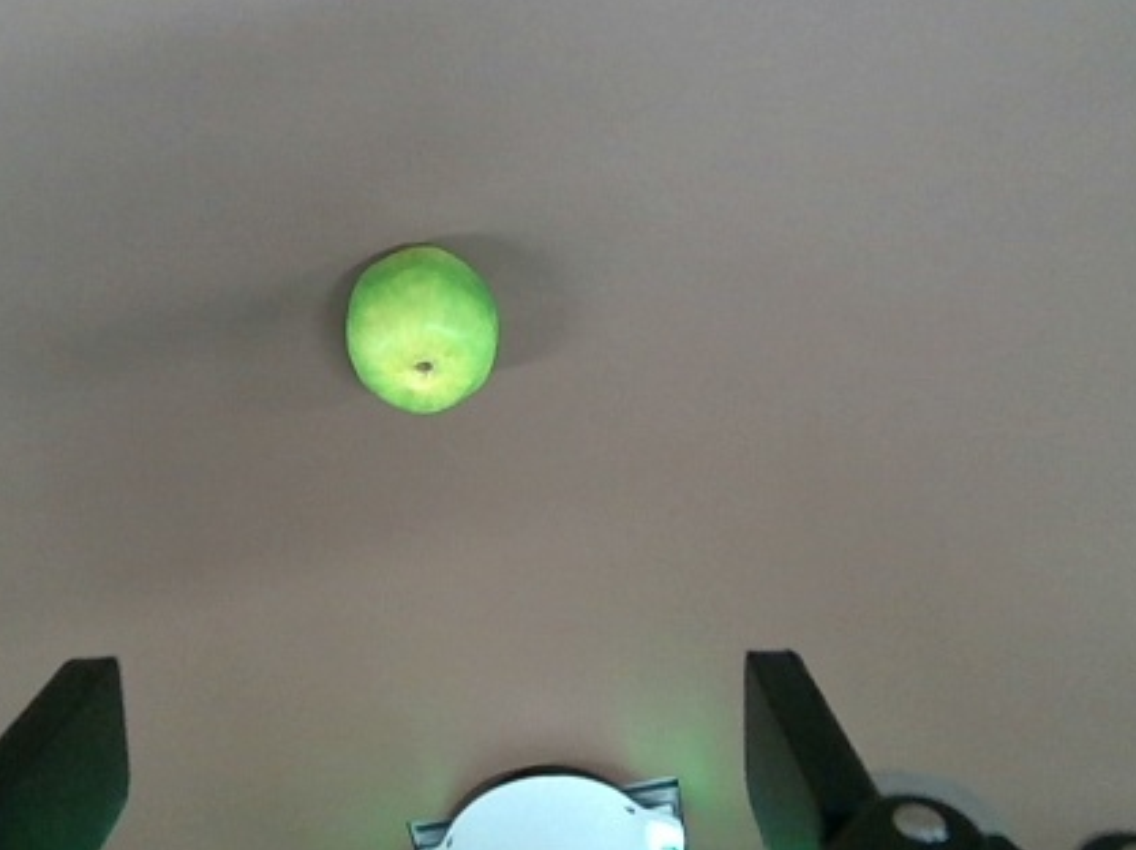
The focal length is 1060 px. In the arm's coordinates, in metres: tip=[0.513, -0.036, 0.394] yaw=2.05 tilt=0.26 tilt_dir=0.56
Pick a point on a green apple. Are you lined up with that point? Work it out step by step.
Green apple: pixel (423, 314)
Going straight down, the gripper lands at: (456, 116)
Offset right in the picture ≈ -0.017 m
Offset up in the picture ≈ -0.082 m
Picture right, in the arm's axes = (cos(yaw), sin(yaw)) = (cos(2.05), sin(2.05)) = (-0.461, 0.887)
Picture up, in the arm's axes = (-sin(yaw), cos(yaw)) = (-0.887, -0.461)
Move = offset right × picture right + offset up × picture up = -0.017 × (-0.461, 0.887) + (-0.082) × (-0.887, -0.461) = (0.081, 0.023) m
New position = tip + move = (0.513, -0.036) + (0.081, 0.023) = (0.594, -0.013) m
Distance to move = √(0.081² + 0.023²) = 0.084 m
Lined up (within 0.02 m)? 0.084 ≥ 0.02, so no
